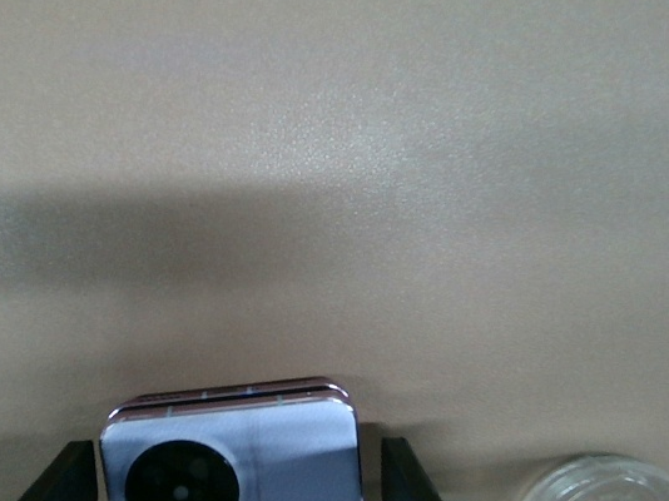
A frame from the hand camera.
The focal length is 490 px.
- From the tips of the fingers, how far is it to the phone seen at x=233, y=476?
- around 1.1 inches
